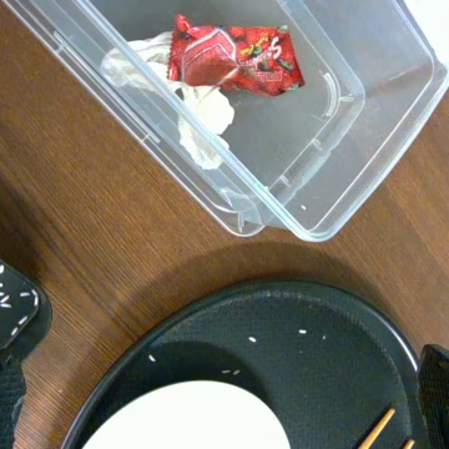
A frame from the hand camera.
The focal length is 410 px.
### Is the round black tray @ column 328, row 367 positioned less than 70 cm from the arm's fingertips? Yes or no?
Yes

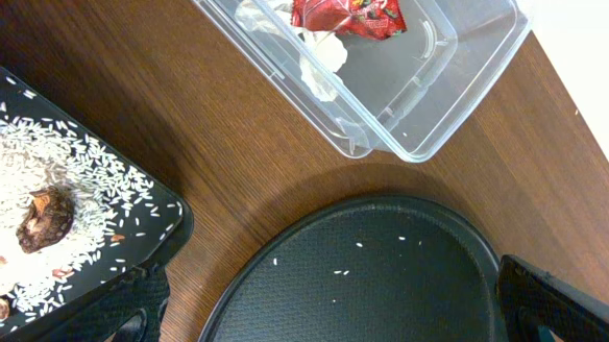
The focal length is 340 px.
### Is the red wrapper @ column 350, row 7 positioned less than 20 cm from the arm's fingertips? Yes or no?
No

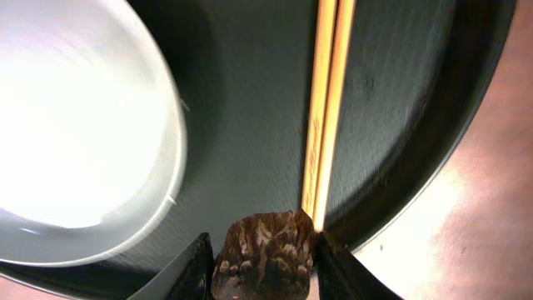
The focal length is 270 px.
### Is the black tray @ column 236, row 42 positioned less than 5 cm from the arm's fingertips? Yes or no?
No

